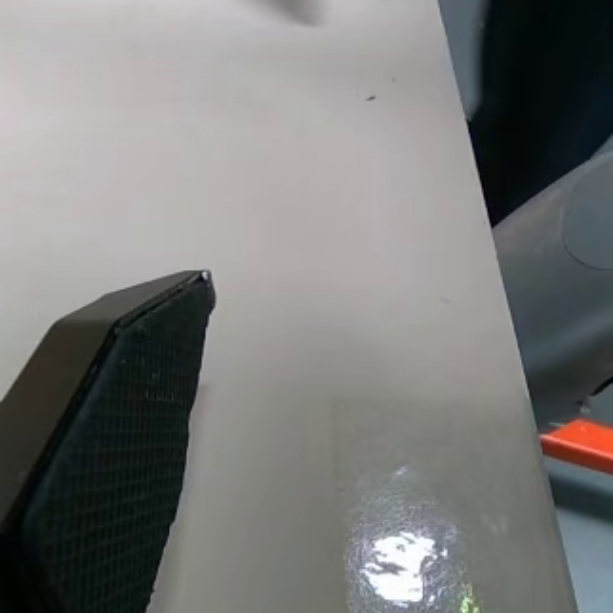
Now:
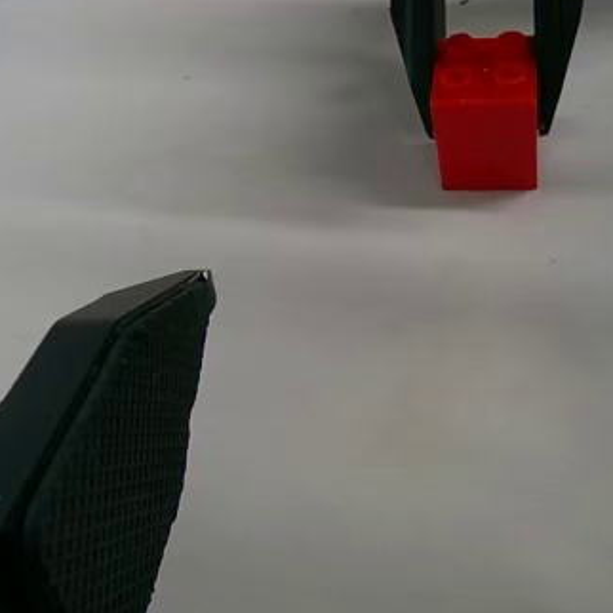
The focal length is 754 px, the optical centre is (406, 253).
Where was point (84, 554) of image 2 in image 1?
on the gripper
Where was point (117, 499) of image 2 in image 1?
on the gripper
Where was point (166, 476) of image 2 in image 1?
on the gripper
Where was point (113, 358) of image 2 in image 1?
on the gripper
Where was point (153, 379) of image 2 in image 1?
on the gripper
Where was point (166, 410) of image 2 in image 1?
on the gripper
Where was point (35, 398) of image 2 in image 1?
on the gripper
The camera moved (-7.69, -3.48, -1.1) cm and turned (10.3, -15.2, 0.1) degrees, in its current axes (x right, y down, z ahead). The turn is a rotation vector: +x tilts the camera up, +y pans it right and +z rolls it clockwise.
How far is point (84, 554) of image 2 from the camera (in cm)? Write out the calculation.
Same point in image 1: it moves with the camera, so can't triangulate
Depth ≈ 6.3 cm
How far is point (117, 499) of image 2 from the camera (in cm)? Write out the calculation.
Same point in image 1: it moves with the camera, so can't triangulate
Depth ≈ 6.9 cm
